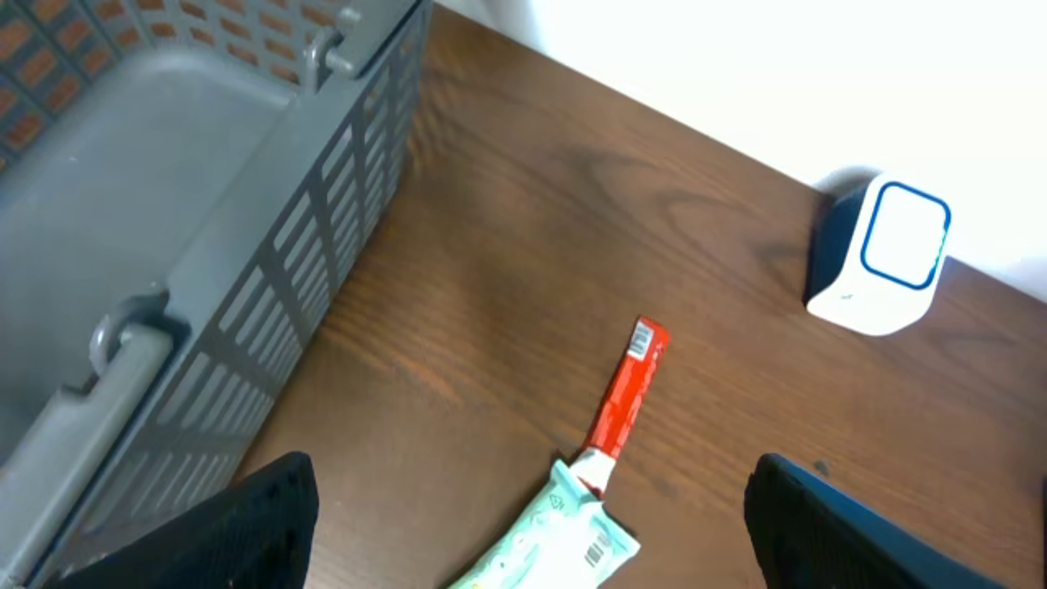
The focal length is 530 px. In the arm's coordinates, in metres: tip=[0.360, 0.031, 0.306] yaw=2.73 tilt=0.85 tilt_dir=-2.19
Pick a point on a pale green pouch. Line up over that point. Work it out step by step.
Pale green pouch: pixel (565, 547)
Spot straight below the gripper: (424, 493)
Error right in the image ≈ 0.098 m
Error up in the image ≈ -0.035 m
Image right, in the arm's axes = (cos(yaw), sin(yaw)) = (cos(2.73), sin(2.73)) = (-0.916, 0.400)
Image up, in the arm's axes = (-sin(yaw), cos(yaw)) = (-0.400, -0.916)
Move = error right · image right + error up · image up = 0.098 · (-0.916, 0.400) + (-0.035) · (-0.400, -0.916) = (-0.076, 0.071) m
New position = tip + move = (0.360, 0.031) + (-0.076, 0.071) = (0.284, 0.102) m
Length of the move = √((-0.076)² + 0.071²) = 0.104 m
Lined up already (within 0.02 m)? 0.104 ≥ 0.02, so no
